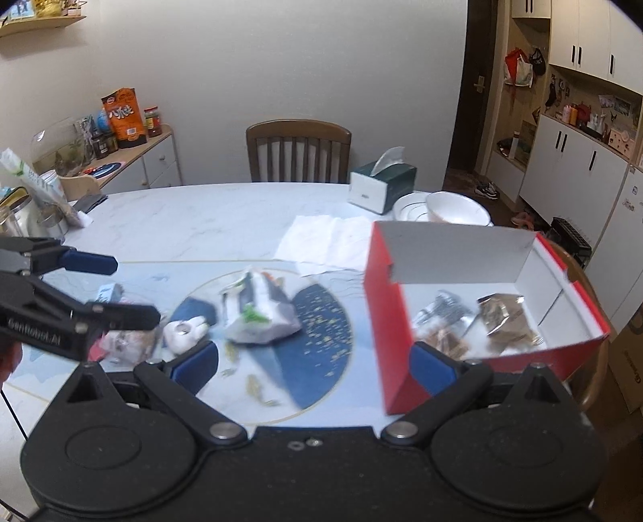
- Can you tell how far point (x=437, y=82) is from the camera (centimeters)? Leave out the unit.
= 103.1
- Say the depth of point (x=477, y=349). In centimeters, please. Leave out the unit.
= 34.4
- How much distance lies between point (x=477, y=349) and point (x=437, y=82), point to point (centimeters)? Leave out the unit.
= 120.3
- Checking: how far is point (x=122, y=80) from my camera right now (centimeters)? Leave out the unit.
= 95.1
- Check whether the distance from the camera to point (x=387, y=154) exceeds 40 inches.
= no
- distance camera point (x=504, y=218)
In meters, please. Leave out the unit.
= 2.191
